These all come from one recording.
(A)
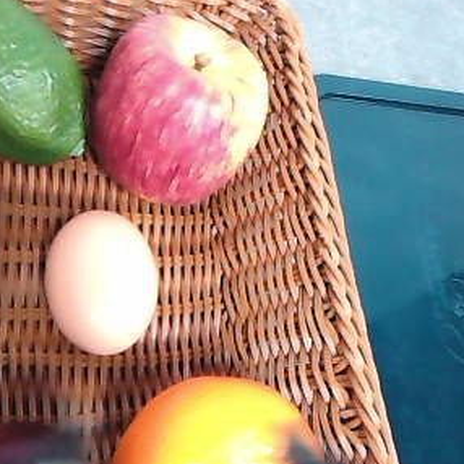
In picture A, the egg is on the left.
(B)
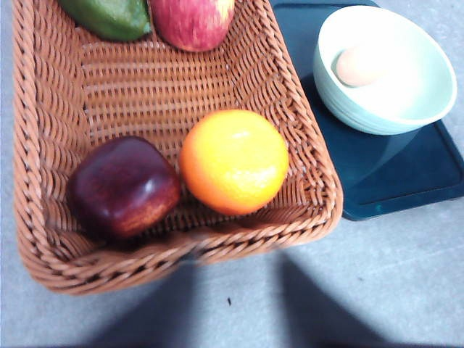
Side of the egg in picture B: right.
